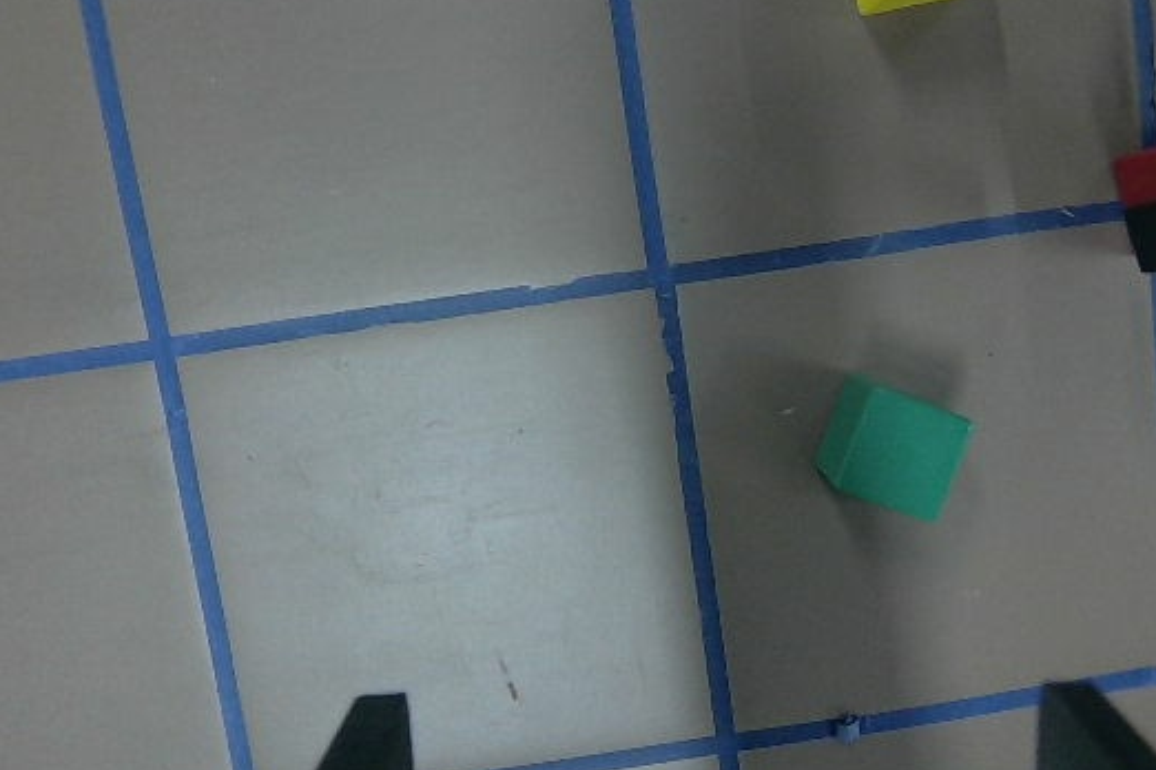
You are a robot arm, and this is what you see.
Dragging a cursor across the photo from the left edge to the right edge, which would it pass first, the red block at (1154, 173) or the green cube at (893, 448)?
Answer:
the green cube
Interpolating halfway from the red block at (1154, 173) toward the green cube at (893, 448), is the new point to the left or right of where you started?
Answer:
left
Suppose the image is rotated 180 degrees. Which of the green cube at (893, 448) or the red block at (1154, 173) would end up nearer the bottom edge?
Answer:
the red block
